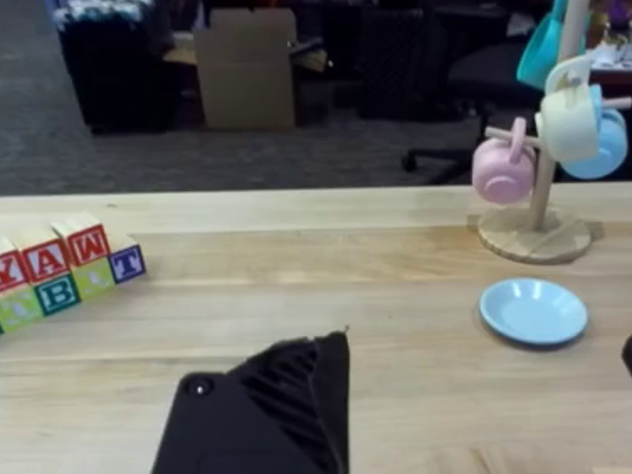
estimated width of the light blue plate: 8 centimetres.
